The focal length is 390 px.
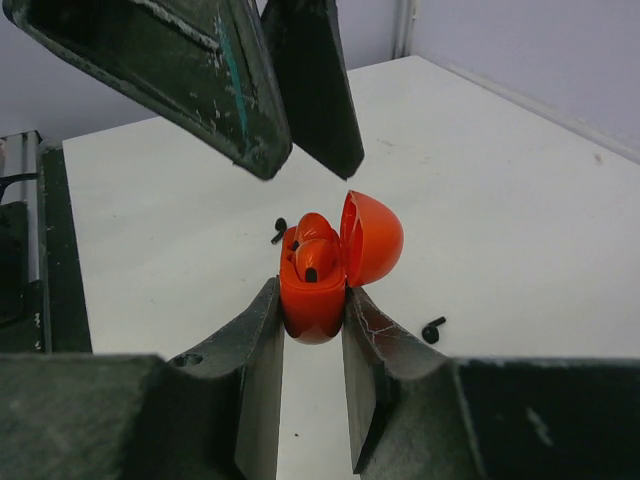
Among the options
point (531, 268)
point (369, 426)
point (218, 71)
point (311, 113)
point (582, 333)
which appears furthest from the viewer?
point (531, 268)

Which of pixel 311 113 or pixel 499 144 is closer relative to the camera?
pixel 311 113

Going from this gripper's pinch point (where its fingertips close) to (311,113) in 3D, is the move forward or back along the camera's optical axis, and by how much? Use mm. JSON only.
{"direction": "forward", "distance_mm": 19}

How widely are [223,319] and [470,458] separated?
0.35 metres

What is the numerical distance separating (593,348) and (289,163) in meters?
0.40

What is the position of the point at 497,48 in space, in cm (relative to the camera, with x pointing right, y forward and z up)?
(30.7, 66.8, 33.3)

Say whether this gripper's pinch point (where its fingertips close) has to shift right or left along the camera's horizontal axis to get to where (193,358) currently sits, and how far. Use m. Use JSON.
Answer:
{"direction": "left", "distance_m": 0.023}

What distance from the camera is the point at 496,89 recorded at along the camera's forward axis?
692 mm

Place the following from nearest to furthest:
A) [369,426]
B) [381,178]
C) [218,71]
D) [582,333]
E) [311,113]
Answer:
[369,426]
[218,71]
[311,113]
[582,333]
[381,178]

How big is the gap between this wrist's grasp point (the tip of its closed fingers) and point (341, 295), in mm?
35

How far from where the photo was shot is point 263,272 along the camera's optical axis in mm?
405

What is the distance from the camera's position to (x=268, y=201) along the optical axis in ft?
1.60

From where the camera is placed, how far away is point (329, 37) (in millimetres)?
160

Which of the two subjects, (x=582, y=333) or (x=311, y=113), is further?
(x=582, y=333)

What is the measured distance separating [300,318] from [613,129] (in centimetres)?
63.8

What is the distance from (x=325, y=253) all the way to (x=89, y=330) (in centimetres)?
33.5

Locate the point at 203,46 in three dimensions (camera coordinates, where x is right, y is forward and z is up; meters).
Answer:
(-0.031, 0.103, 0.052)

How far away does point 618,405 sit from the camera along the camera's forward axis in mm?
32

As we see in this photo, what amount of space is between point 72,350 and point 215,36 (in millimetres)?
348

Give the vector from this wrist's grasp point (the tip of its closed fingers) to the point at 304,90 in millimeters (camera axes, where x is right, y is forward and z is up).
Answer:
(-5, 18, 82)

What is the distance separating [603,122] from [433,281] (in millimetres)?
404

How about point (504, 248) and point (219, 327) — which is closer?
point (219, 327)

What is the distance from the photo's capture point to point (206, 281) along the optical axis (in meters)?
0.40

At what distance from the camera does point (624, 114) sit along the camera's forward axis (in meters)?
0.54

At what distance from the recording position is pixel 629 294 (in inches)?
14.85

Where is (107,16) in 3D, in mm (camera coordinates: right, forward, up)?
(-61, 110, 64)

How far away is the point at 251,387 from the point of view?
0.07 m
